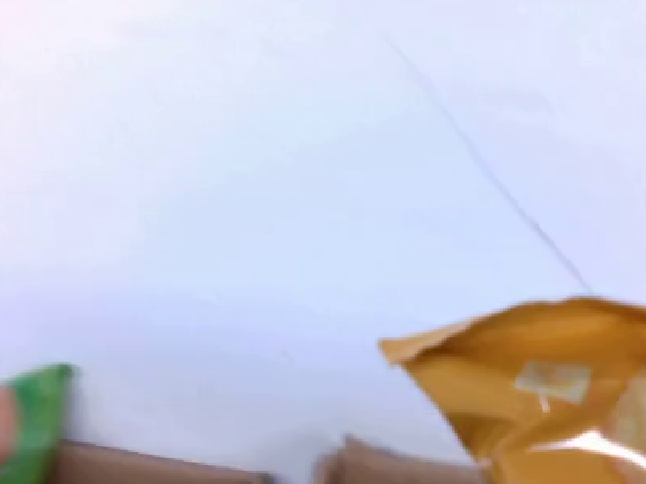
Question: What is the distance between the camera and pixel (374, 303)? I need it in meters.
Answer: 0.322

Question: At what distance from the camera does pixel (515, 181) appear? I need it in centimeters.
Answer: 29.1

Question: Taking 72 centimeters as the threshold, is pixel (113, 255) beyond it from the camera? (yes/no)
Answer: no

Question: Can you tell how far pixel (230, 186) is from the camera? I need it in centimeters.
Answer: 31.2

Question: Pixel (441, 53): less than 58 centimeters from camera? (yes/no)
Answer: yes

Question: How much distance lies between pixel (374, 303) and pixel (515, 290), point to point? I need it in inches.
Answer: 1.8

